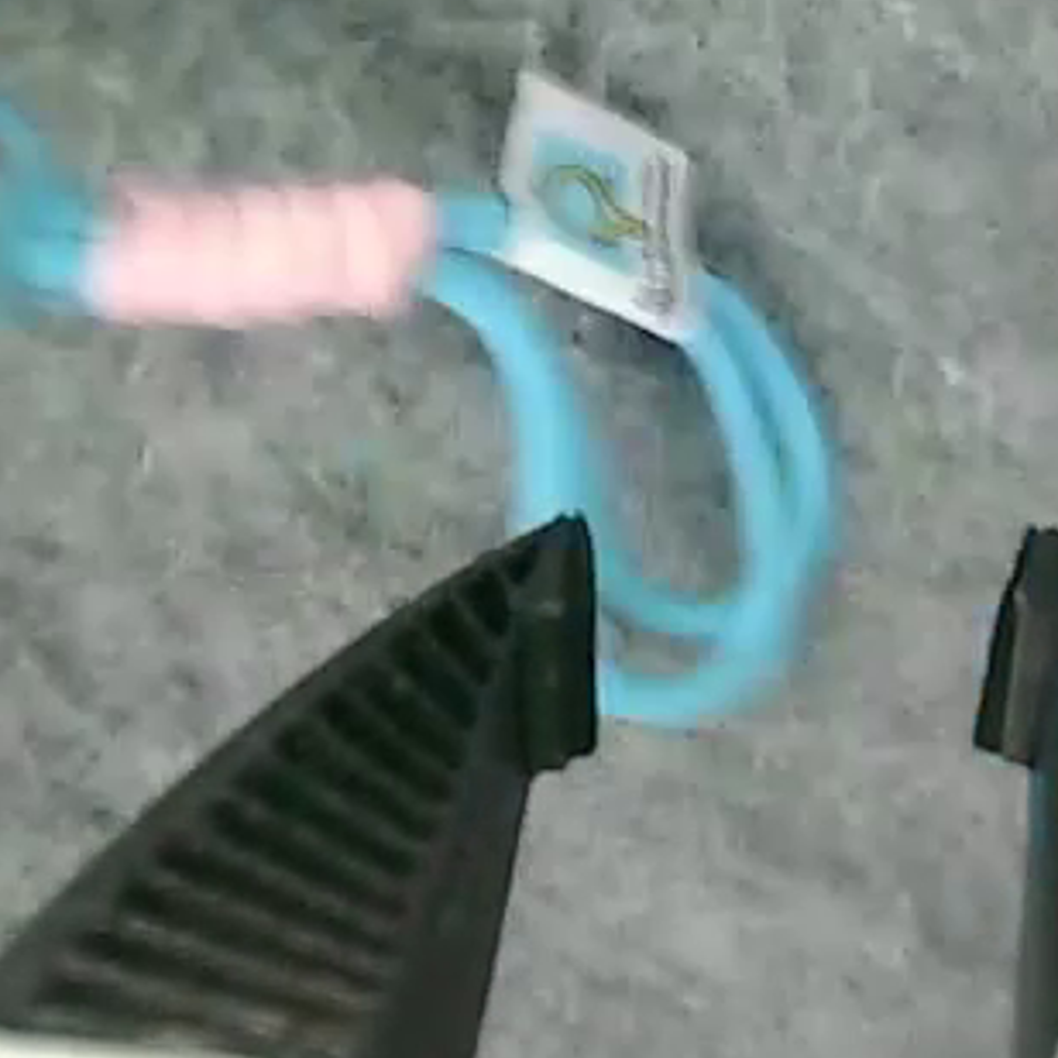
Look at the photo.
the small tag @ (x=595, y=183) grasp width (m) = 0.03
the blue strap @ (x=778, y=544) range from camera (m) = 0.22
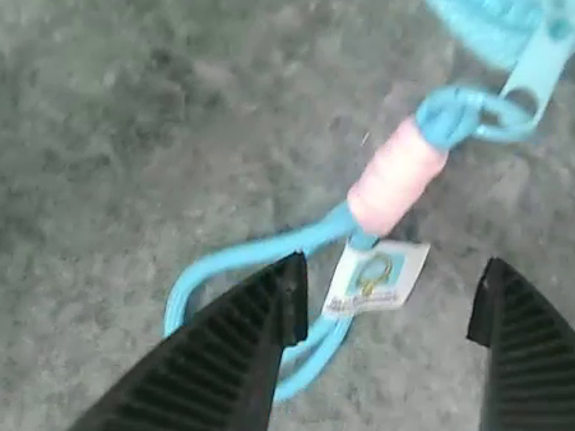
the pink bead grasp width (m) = 0.02
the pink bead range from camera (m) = 0.16
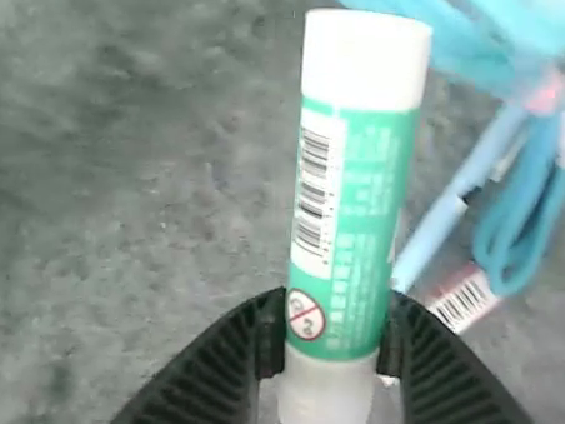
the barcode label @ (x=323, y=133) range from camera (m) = 0.10
